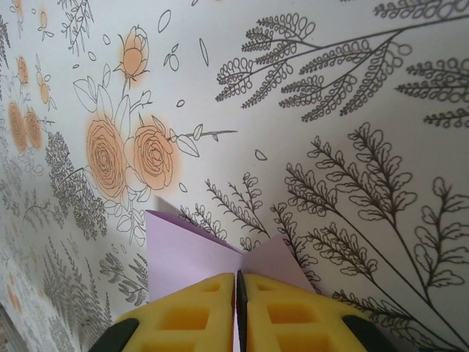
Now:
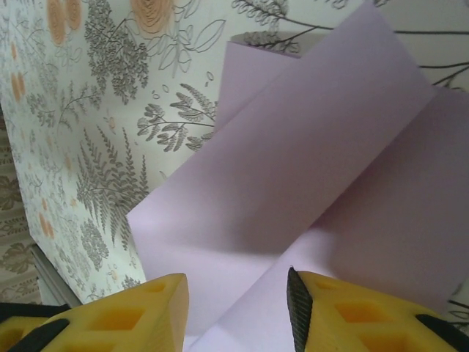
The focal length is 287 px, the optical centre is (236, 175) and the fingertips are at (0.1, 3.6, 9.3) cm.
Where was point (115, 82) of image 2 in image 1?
[76, 215]
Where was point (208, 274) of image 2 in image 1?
out of view
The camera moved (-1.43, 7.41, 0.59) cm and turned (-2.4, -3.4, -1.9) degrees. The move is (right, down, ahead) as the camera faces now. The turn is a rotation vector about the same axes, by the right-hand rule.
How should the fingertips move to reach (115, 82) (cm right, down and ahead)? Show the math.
Match in image 1: (76, 215)
Lens distortion: small
Corrected for the turn = (76, 215) rotated by (2.4, 3.4, 1.9) degrees = (97, 197)
Shift in y = 197 - 82 = 115 px
Pixels from centre = 197 - 175 = 22 px
Depth = (focal length * move down - pixels from centre * move ahead) / shift = (287 * 7.41 - 22 * 0.59) / 115 = (2126.67 - 12.98) / 115 = 2113.69 / 115 = 18.4 cm
Right of the camera = (x - centre x) * depth / focal length = (115 - 236) * 18.4 / 287 = -7.8 cm
Down from the camera = (y - centre y) * depth / focal length = (82 - 175) * 18.4 / 287 = -6.0 cm
From the fingertips = (right, down, depth) - fingertips = (-7.8, -6.0, 18.4) - (0.1, 3.6, 9.3) = (-7.9, -9.6, 9.1) cm
If I closed now, would that point be between the fingertips? no
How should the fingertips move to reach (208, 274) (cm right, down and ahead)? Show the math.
Match in image 1: out of view, so can't triangulate
Estimated depth ~ 11.5 cm
Right of the camera = (x - centre x) * depth / focal length = (208 - 236) * 11.5 / 287 = -1.1 cm
Down from the camera = (y - centre y) * depth / focal length = (274 - 175) * 11.5 / 287 = 4.0 cm
From the fingertips = (right, down, depth) - fingertips = (-1.1, 4.0, 11.5) - (0.1, 3.6, 9.3) = (-1.2, 0.4, 2.2) cm
If I closed now, would that point be between the fingertips? no
